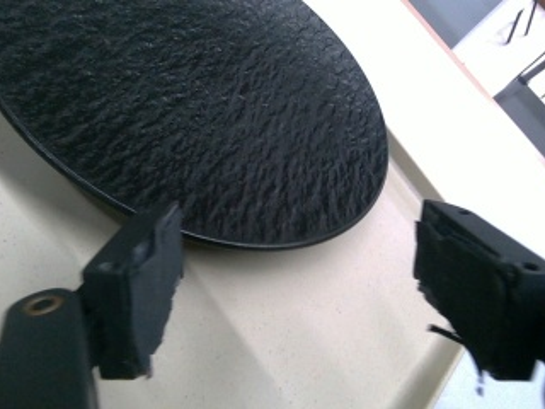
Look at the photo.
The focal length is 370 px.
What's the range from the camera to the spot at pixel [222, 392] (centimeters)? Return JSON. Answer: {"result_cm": 13.6}
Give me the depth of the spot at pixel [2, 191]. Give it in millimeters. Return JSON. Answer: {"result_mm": 132}
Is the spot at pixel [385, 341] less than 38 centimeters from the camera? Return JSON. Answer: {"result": true}
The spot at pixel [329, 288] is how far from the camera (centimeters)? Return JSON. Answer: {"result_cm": 18.2}
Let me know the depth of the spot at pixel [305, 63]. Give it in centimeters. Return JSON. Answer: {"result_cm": 23.9}
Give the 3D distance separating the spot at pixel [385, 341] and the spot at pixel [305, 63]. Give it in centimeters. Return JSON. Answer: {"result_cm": 17.2}
